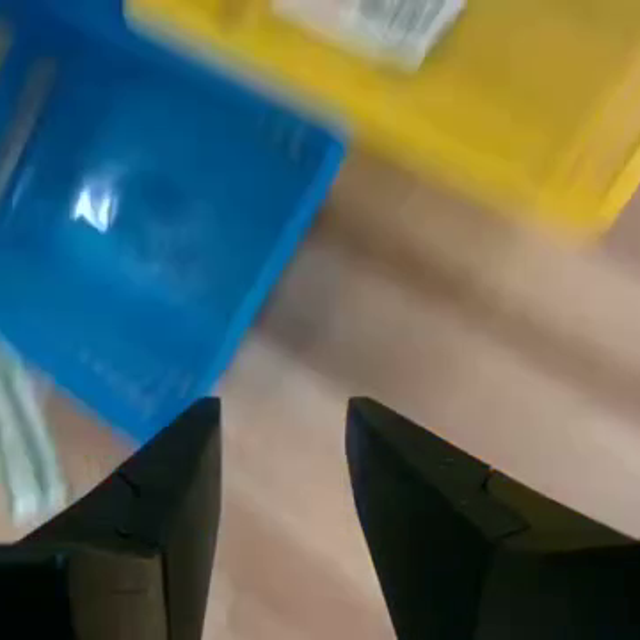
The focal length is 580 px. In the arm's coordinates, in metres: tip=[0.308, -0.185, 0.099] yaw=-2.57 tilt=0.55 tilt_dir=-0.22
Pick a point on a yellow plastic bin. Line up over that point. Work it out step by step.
Yellow plastic bin: at (536, 112)
Spot straight below the gripper: (384, 375)
Gap right in the image ≈ 0.050 m
Gap up in the image ≈ 0.088 m
Image right, in the arm's axes = (cos(yaw), sin(yaw)) = (cos(-2.57), sin(-2.57)) = (-0.841, -0.541)
Image up, in the arm's axes = (-sin(yaw), cos(yaw)) = (0.541, -0.841)
Move = gap right × image right + gap up × image up = 0.050 × (-0.841, -0.541) + 0.088 × (0.541, -0.841) = (0.006, -0.101) m
New position = tip + move = (0.308, -0.185) + (0.006, -0.101) = (0.314, -0.286) m
Length of the move = √(0.006² + (-0.101)²) = 0.101 m
Lined up before moving (within 0.02 m)? 0.101 ≥ 0.02, so no
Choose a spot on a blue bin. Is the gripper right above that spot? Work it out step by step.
Blue bin: at (102, 185)
Spot straight below the gripper: (384, 375)
Gap right in the image ≈ -0.113 m
Gap up in the image ≈ 0.077 m
Image right, in the arm's axes = (cos(yaw), sin(yaw)) = (cos(-2.57), sin(-2.57)) = (-0.841, -0.541)
Image up, in the arm's axes = (-sin(yaw), cos(yaw)) = (0.541, -0.841)
Move = gap right × image right + gap up × image up = -0.113 × (-0.841, -0.541) + 0.077 × (0.541, -0.841) = (0.137, -0.004) m
New position = tip + move = (0.308, -0.185) + (0.137, -0.004) = (0.445, -0.189) m
Length of the move = √(0.137² + (-0.004)²) = 0.137 m
Lined up (within 0.02 m)? 0.137 ≥ 0.02, so no
